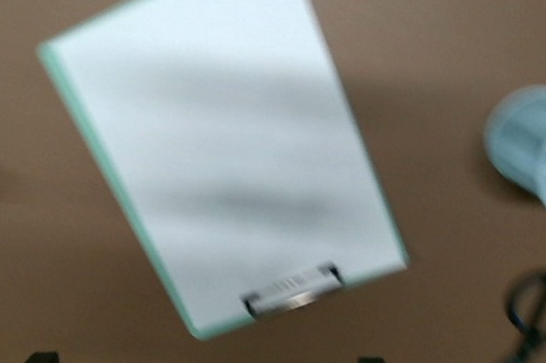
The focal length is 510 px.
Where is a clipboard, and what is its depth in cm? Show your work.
Location: (200, 88)
Endpoints: (121, 207), (342, 94)
Apparent size = sqrt((342 - 121)^2 + (207 - 94)^2) = 248 px
Physical size ≈ 22.3 cm
Depth = focal length * physical size / apparent size = 510 * 22.3 / 248 = 45.9 cm
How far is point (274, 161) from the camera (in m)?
0.447
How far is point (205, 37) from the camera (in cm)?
42.1
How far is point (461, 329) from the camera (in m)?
0.486
